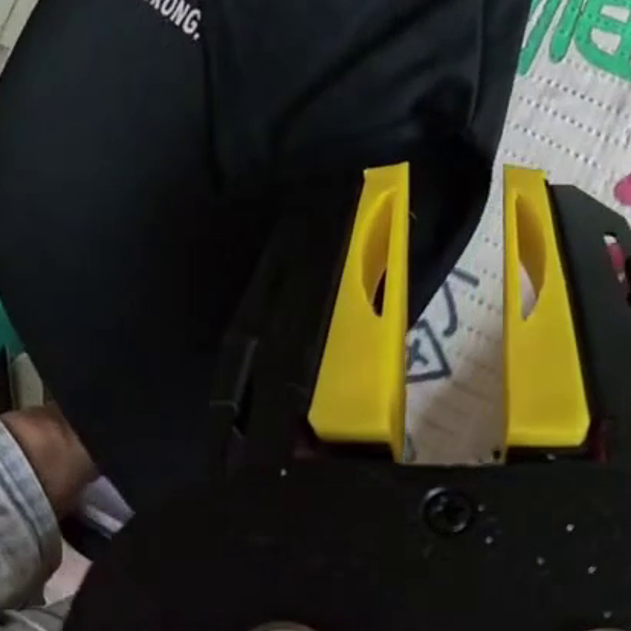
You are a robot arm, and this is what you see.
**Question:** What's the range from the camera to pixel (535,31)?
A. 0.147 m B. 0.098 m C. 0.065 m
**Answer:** A.

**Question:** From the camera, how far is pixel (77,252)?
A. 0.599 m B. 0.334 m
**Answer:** B.

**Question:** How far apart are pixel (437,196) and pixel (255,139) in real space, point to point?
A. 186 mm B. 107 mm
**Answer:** B.

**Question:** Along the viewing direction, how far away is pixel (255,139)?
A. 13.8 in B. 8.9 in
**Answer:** B.

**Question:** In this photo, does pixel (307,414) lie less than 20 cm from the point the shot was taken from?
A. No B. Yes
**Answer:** B.

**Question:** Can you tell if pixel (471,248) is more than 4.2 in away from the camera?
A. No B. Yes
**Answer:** B.

